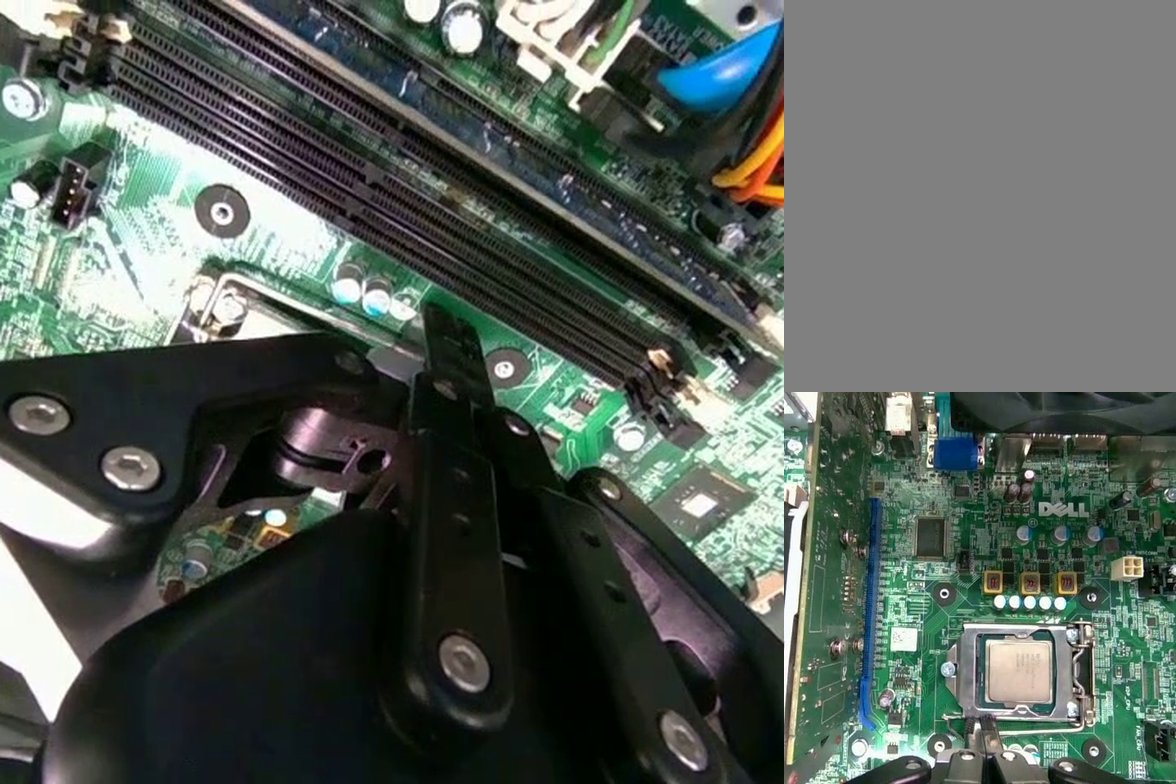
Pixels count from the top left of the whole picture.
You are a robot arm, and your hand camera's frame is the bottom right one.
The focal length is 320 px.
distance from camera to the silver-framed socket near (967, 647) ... 16 cm
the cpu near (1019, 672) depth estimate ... 16 cm
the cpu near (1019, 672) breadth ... 3 cm
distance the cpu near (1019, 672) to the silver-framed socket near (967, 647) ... 3 cm
